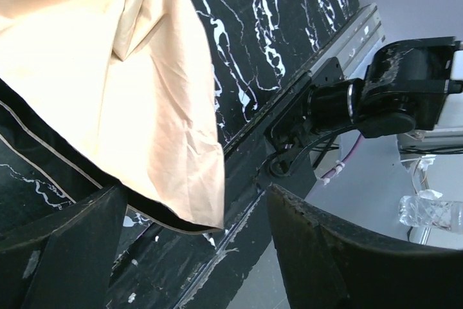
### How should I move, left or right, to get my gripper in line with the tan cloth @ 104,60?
left

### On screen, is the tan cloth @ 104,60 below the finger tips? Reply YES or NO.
NO

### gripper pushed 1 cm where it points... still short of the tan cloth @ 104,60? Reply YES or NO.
YES

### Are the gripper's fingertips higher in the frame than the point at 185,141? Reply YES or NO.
NO

